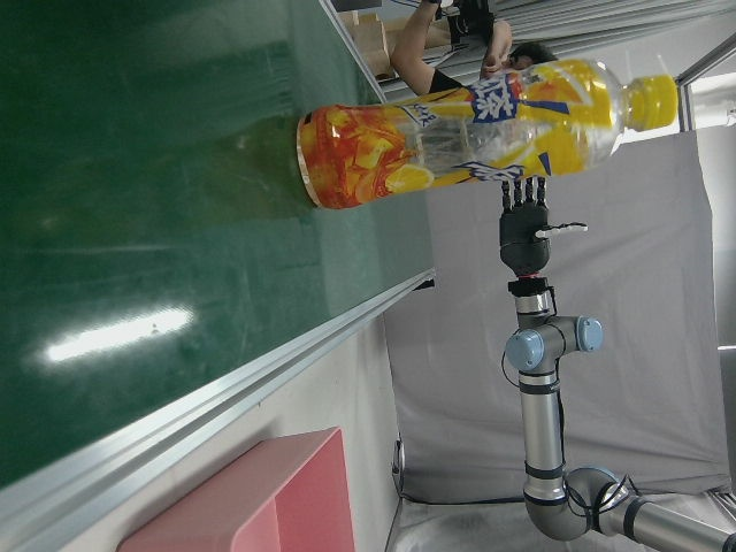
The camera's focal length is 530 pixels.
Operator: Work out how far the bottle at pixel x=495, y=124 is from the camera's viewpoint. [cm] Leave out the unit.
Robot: 30.9
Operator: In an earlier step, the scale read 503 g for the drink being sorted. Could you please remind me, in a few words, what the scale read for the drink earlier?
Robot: It read 503 g.
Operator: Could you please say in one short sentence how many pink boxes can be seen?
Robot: There is one pink box in view.
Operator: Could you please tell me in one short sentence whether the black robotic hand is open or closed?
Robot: The black robotic hand is open.
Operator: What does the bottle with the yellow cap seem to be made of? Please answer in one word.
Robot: Plastic
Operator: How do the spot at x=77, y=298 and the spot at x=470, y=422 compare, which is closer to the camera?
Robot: spot at x=77, y=298
